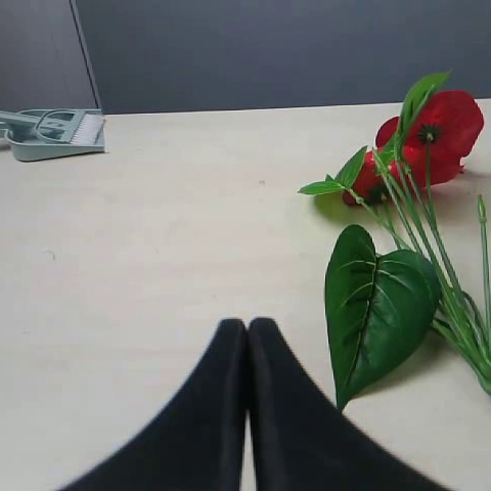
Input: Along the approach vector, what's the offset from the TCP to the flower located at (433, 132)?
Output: Approx. 33.9 centimeters.
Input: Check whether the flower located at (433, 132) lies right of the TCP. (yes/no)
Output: Yes.
